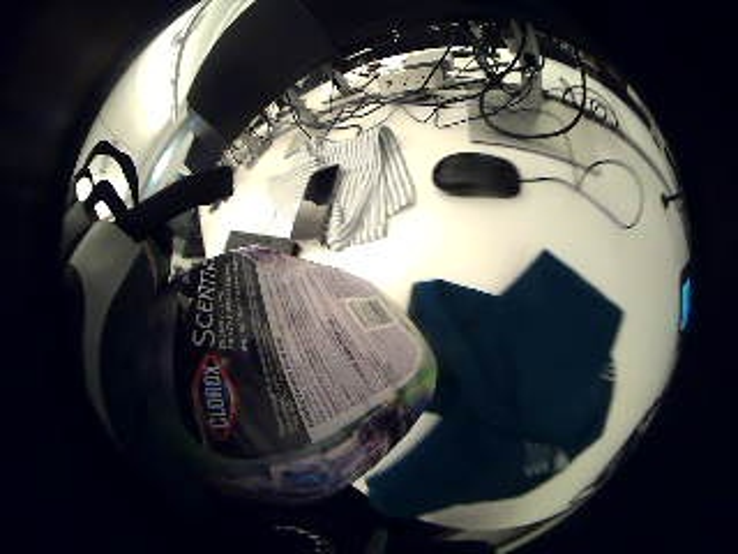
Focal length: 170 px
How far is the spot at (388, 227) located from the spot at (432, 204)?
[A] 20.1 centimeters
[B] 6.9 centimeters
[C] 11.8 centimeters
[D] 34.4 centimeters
B
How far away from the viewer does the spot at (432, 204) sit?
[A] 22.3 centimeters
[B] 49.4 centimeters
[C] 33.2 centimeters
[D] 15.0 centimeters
A
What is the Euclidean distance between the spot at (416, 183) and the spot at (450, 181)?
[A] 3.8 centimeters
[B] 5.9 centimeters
B
